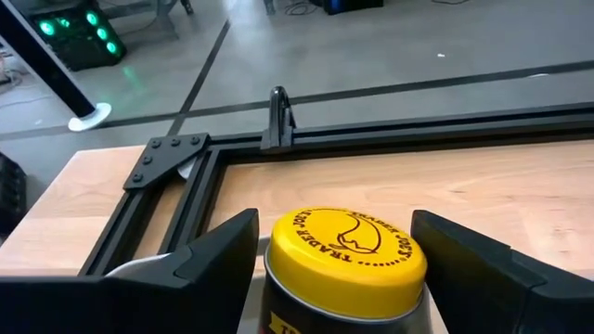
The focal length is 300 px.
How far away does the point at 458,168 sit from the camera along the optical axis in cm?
23.0

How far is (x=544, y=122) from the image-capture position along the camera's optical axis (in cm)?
22.2

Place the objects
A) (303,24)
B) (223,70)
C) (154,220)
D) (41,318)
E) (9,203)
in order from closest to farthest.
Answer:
(41,318) → (154,220) → (9,203) → (223,70) → (303,24)

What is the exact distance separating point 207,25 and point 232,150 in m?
3.412

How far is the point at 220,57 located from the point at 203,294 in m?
2.820

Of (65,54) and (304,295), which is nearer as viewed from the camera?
(304,295)

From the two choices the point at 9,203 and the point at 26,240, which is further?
the point at 9,203

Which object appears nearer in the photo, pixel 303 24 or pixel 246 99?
pixel 246 99

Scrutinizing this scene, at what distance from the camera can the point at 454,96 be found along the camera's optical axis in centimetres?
166.7

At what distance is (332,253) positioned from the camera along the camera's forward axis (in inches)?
3.12

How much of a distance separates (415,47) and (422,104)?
64.9cm

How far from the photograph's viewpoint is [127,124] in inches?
85.47

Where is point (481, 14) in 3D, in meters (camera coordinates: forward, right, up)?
(2.218, 1.353, 1.163)

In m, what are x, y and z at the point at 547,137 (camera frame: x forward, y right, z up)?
(0.226, 0.188, 0.025)

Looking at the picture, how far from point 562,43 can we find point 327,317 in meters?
2.478

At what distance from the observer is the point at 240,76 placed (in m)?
2.314

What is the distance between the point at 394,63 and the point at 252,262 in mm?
2156

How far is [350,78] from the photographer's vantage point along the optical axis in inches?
78.79

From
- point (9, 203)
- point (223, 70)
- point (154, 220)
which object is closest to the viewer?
point (154, 220)

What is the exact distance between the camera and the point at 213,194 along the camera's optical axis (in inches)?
10.21

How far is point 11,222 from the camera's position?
1.627 meters

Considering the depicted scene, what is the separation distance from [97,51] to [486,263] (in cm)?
368.8

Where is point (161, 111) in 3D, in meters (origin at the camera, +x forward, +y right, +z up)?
(2.199, -1.020, 0.430)
